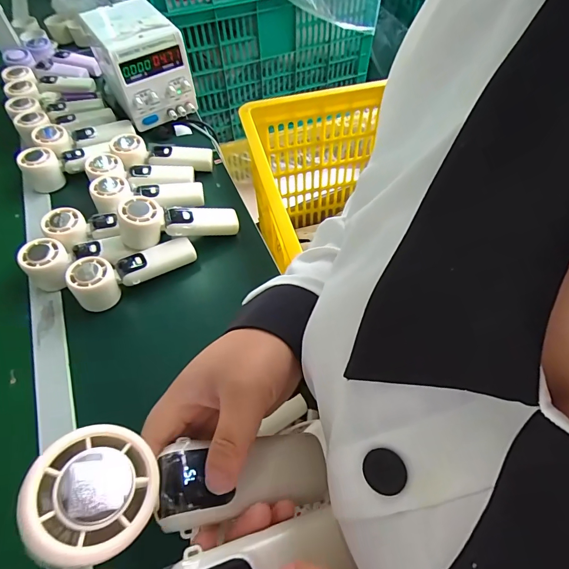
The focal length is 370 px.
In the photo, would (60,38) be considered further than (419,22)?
Yes

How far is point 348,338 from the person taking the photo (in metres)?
0.18

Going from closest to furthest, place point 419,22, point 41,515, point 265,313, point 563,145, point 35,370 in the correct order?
point 563,145 → point 41,515 → point 419,22 → point 265,313 → point 35,370

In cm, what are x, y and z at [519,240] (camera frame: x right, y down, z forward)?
(8.1, -1.5, 12.9)

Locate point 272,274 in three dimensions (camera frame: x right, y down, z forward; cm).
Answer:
(-2.0, -1.6, 59.6)

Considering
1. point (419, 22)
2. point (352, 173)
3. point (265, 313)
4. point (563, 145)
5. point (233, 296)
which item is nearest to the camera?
point (563, 145)

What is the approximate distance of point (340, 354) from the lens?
178mm

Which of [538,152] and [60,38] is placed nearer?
[538,152]

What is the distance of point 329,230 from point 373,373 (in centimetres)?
17.9

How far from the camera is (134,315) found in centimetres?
52.7

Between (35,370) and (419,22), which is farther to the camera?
(35,370)

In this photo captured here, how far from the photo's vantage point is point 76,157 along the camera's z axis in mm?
635

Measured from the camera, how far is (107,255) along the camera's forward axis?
0.52m

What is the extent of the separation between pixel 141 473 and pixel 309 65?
49.73 inches

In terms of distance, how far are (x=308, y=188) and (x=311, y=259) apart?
1.945ft

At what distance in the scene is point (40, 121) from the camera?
2.204 feet

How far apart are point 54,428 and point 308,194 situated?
2.189 feet

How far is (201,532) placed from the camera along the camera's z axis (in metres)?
0.19

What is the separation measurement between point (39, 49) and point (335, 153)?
2.266ft

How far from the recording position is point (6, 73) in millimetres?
757

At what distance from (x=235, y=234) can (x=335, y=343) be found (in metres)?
0.42

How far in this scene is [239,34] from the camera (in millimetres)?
1018

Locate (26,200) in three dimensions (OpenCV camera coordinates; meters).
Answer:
(-0.443, -0.144, 0.638)
